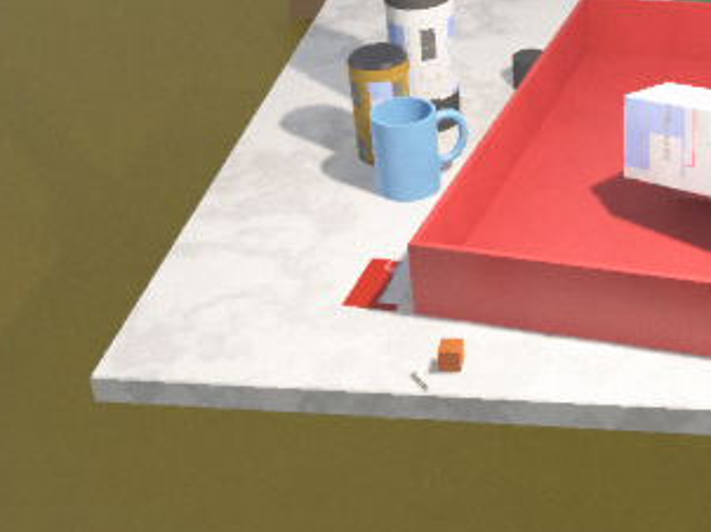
Question: What's the distance from my viewpoint to the mug @ (410, 147), in m?
Answer: 1.44 meters

Question: What's the distance to the card @ (380, 286) from the camera position, in m?
Answer: 1.34 meters

Question: what's the real distance the card @ (380, 286) to the mug @ (410, 147)
Use m.
Answer: 0.18 meters

Question: Find the real distance, not the image one, between the box @ (700, 140) and pixel (448, 316). Use m.
Answer: 0.28 meters

Question: The box @ (700, 140) is how far from the camera, in m?
Answer: 1.27 meters

Question: Straight-line distance, pixel (683, 439) to pixel (674, 257), in m?
Answer: 1.09 meters

Question: Straight-line distance, pixel (333, 333) to pixel (559, 74), in m?
Answer: 0.52 meters

Question: what depth is pixel (333, 333) at
Use m.
Answer: 1.28 meters

